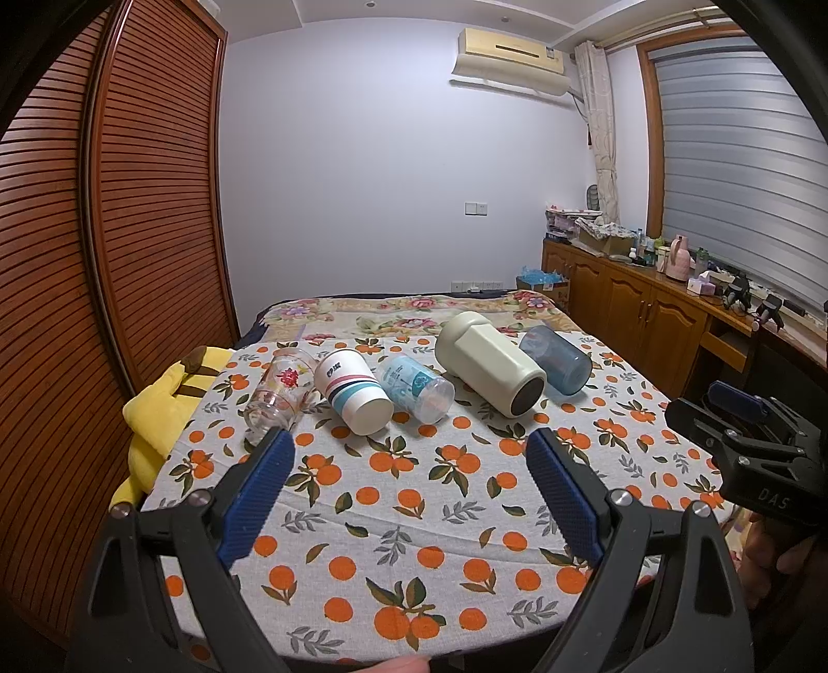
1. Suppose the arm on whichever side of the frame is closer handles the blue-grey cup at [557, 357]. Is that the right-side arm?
Yes.
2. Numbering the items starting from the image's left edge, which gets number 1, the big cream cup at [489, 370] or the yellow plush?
The yellow plush.
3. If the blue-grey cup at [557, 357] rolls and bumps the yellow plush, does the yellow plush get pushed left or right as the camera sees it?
Left.
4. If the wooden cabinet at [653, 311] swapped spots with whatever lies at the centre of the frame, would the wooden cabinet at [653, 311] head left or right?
Left.
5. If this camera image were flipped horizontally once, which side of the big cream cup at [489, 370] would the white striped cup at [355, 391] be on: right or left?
Right.
